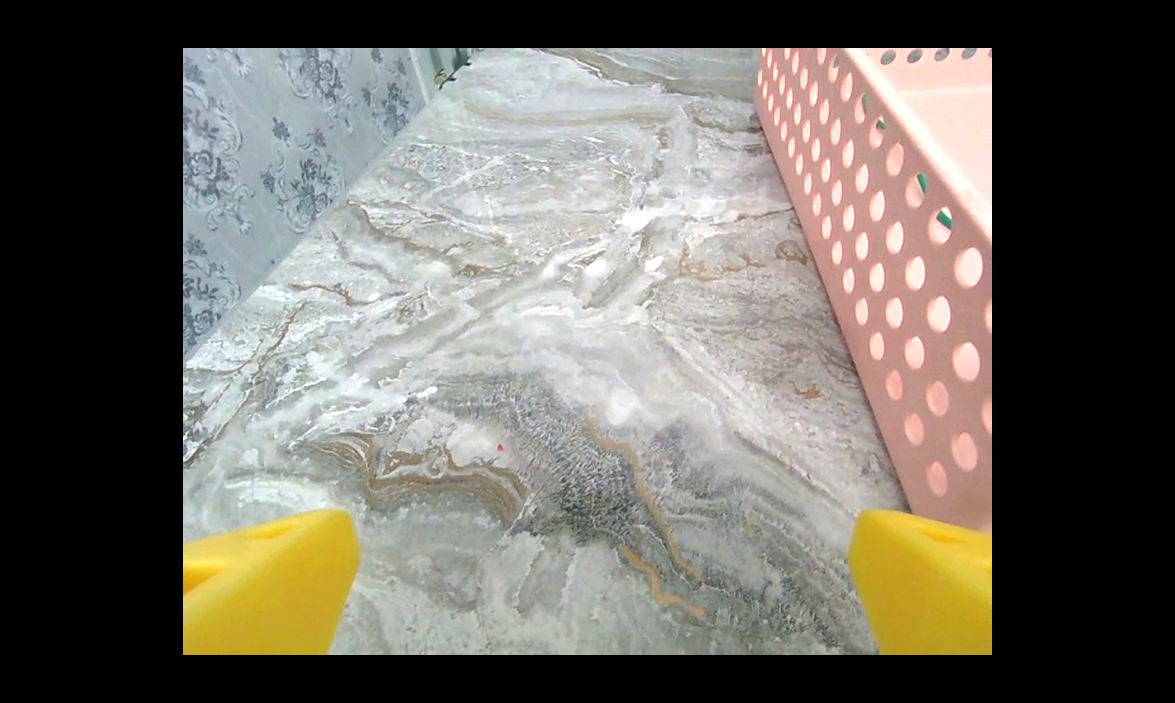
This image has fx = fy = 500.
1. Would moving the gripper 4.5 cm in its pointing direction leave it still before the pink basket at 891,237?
yes
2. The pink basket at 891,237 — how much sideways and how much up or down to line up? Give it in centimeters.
right: 8.4 cm / up: 4.0 cm
